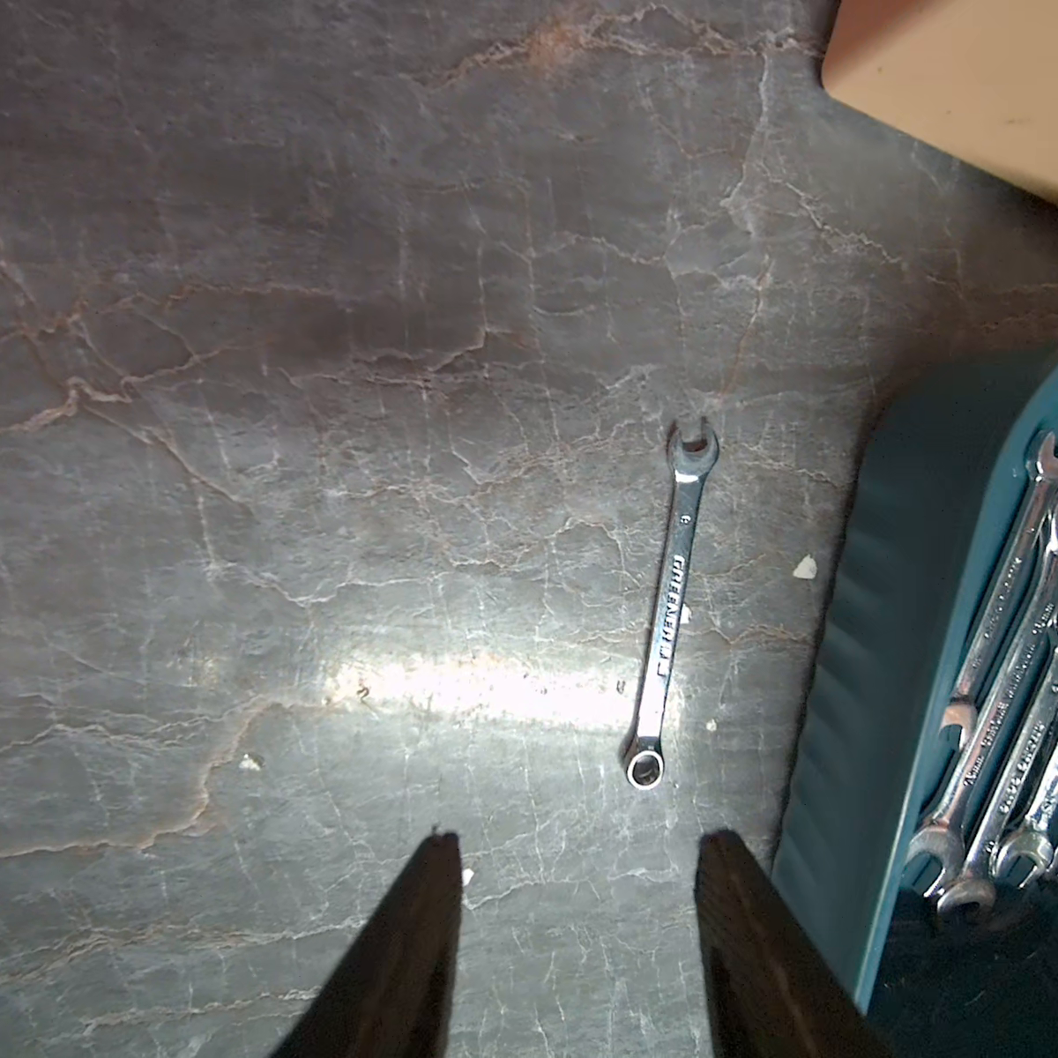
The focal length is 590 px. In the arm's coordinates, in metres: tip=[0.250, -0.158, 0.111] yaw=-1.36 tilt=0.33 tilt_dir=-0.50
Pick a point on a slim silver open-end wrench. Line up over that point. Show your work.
Slim silver open-end wrench: at (694, 457)
Spot straight below the gripper: (511, 619)
Gap right in the picture: about 0.060 m
Gap up in the picture: about 0.047 m
Picture right, in the arm's axes = (cos(yaw), sin(yaw)) = (cos(-1.36), sin(-1.36)) = (0.209, -0.978)
Picture up, in the arm's axes = (-sin(yaw), cos(yaw)) = (0.978, 0.209)
Move = gap right * picture right + gap up * picture up = 0.060 * (0.209, -0.978) + 0.047 * (0.978, 0.209) = (0.059, -0.049) m
New position = tip + move = (0.250, -0.158) + (0.059, -0.049) = (0.309, -0.207) m
Length of the move = sqrt(0.059^2 + (-0.049)^2) = 0.077 m
Lined up before moving (within 0.02 m)? 0.077 >= 0.02, so no
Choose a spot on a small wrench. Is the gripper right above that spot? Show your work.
Small wrench: at (1053, 468)
Spot straight below the gripper: (511, 619)
Gap right in the picture: about 0.201 m
Gap up in the picture: about 0.040 m
Picture right, in the arm's axes = (cos(yaw), sin(yaw)) = (cos(-1.36), sin(-1.36)) = (0.209, -0.978)
Picture up, in the arm's axes = (-sin(yaw), cos(yaw)) = (0.978, 0.209)
Move = gap right * picture right + gap up * picture up = 0.201 * (0.209, -0.978) + 0.040 * (0.978, 0.209) = (0.081, -0.188) m
New position = tip + move = (0.250, -0.158) + (0.081, -0.188) = (0.331, -0.346) m
Length of the move = sqrt(0.081^2 + (-0.188)^2) = 0.205 m
Lined up (within 0.02 m)? 0.205 >= 0.02, so no
